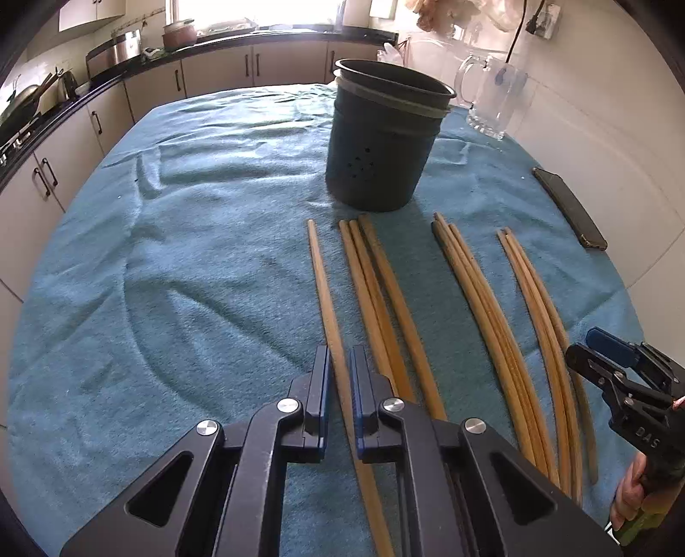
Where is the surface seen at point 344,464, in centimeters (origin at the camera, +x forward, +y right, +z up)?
(10.2, 0.2, -8.3)

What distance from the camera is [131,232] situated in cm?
15.8

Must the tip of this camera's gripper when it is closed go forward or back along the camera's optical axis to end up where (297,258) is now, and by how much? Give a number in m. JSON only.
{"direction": "forward", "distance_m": 0.032}

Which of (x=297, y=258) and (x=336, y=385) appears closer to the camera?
(x=336, y=385)

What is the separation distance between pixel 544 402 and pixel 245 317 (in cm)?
19.7

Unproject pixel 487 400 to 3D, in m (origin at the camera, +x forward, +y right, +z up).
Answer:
(0.124, 0.085, -0.066)

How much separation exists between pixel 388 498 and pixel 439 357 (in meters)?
0.081

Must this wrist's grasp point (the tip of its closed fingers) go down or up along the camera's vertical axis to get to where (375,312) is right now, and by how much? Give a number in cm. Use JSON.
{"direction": "up", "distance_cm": 2.0}

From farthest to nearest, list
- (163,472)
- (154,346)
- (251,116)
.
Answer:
(251,116)
(154,346)
(163,472)

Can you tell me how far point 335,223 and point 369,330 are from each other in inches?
3.28

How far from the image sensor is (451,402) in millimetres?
123

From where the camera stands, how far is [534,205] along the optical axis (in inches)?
9.85

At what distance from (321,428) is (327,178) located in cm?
18.0

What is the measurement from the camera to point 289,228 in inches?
6.89

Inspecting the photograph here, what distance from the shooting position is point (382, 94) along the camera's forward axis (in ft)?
0.379

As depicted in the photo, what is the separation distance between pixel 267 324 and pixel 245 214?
0.294ft

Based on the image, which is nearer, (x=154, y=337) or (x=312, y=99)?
(x=154, y=337)

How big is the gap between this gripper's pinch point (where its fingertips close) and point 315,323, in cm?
2.2

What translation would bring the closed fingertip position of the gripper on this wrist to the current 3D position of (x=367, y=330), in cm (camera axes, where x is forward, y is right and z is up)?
(0.9, 1.5, 1.0)

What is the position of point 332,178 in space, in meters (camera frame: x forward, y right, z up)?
(0.188, -0.006, 0.081)

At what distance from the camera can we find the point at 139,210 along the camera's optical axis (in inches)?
6.75

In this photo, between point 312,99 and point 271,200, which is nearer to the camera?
point 271,200

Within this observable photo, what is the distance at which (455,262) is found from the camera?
0.561 feet

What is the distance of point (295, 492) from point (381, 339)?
9.0 centimetres

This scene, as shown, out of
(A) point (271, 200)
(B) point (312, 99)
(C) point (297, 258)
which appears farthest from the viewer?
(B) point (312, 99)

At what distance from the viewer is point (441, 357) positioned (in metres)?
0.137

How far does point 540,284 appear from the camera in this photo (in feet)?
0.563
